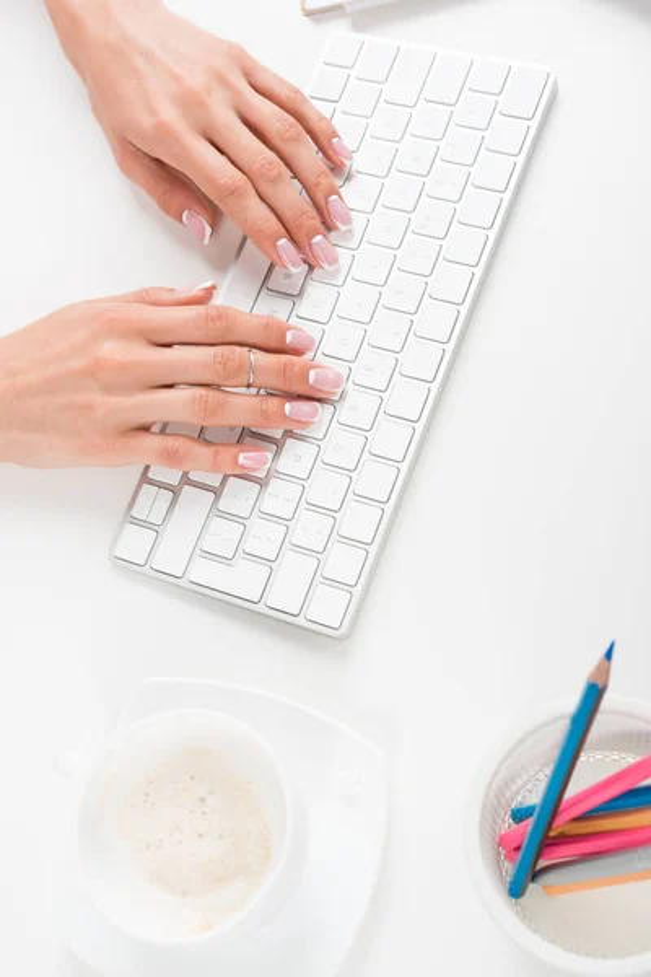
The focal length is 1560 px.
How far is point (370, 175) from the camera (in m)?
0.777
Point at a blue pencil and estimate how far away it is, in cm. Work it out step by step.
Position in the image: (560, 775)
Opposite edges: (511, 896), (612, 642)
Size in the image = √((612 − 511)² + (896 − 642)²) = 273 px
Physical size ≈ 10.0 cm
Depth = focal length × physical size / size in the image = 1560 × 10.0 / 273 = 57.1 cm
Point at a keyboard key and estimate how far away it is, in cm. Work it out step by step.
Position in the image: (183, 531)
Opposite edges: (165, 572), (202, 489)
Size in the image = √((202 − 165)² + (572 − 489)²) = 91 px
Physical size ≈ 4.3 cm
Depth = focal length × physical size / size in the image = 1560 × 4.3 / 91 = 73.7 cm
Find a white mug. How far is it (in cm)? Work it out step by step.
Position in the image: (144, 757)
Opposite edges: (85, 880), (282, 771)
Size in the image = √((282 − 85)² + (880 − 771)²) = 225 px
Physical size ≈ 9.5 cm
Depth = focal length × physical size / size in the image = 1560 × 9.5 / 225 = 65.9 cm
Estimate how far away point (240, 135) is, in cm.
80.1
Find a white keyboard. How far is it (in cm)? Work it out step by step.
Position in the image: (362, 328)
Opposite edges: (240, 601), (474, 59)
Size in the image = √((474 − 240)² + (601 − 59)²) = 590 px
Physical size ≈ 28.5 cm
Depth = focal length × physical size / size in the image = 1560 × 28.5 / 590 = 75.4 cm
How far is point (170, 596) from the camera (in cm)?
74.7
